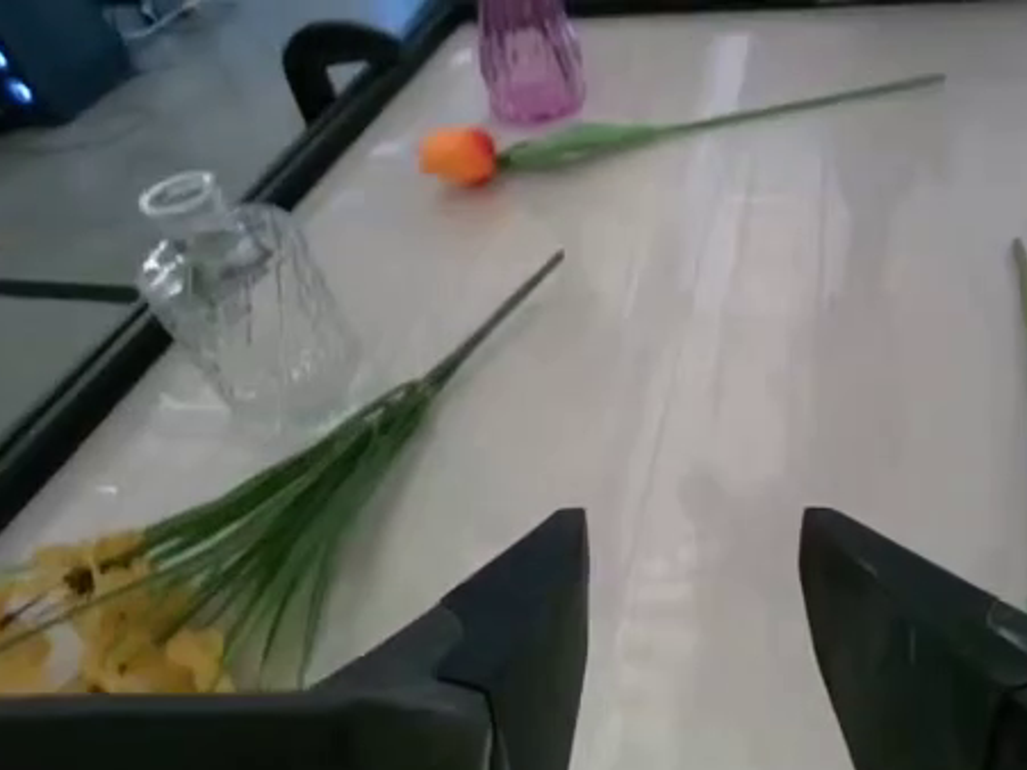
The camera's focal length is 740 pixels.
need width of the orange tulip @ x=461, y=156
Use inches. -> 1.7 inches.
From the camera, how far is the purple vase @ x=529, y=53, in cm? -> 47.1 centimetres.
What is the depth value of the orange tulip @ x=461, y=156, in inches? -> 16.9 inches.
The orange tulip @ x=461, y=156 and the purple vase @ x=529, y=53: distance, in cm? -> 9.8 centimetres.
